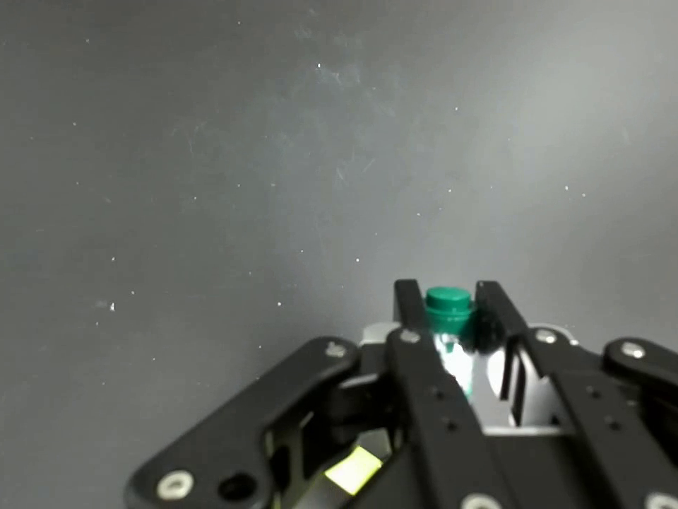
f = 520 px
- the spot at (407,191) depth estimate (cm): 35.0
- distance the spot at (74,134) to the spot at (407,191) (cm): 22.0
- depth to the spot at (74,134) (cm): 34.1
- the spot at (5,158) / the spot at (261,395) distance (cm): 31.2
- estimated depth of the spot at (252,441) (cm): 9.1
